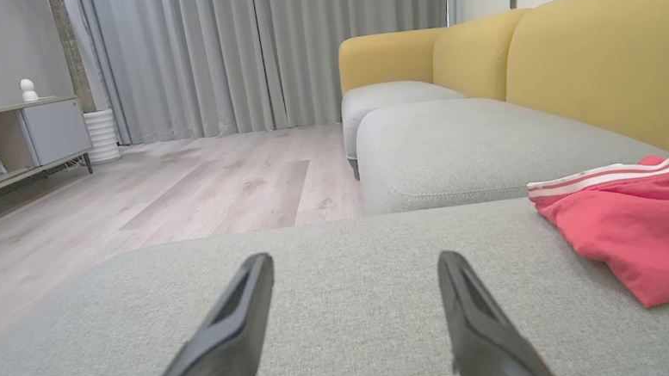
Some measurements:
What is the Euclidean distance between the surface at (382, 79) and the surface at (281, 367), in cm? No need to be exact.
~273 centimeters
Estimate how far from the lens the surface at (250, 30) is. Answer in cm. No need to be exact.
~359 centimeters
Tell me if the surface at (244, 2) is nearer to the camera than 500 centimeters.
Yes
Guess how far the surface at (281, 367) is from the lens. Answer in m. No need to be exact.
~0.26 meters
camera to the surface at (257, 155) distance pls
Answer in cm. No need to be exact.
~279 centimeters
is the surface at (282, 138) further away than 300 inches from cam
No
